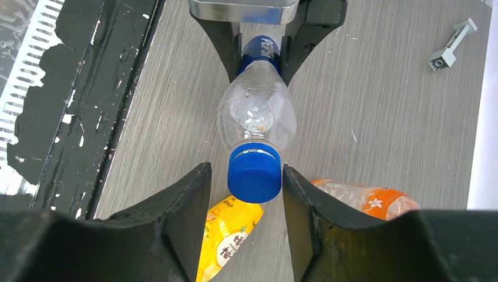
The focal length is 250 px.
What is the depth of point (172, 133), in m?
0.365
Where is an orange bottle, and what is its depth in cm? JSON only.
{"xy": [381, 202], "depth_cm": 26.7}
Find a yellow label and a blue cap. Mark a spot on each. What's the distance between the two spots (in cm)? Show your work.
Yellow label: at (234, 217), depth ~ 33.4 cm
Blue cap: at (255, 171), depth ~ 13.2 cm
Difference across the image ~ 8.7 cm
Depth difference = 33.4 - 13.2 = 20.2 cm
Total distance = sqrt(difference across the image**2 + depth difference**2) = sqrt(8.7**2 + 20.2**2) = 22.0 cm
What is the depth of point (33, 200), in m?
0.307
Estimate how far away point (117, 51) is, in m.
0.347
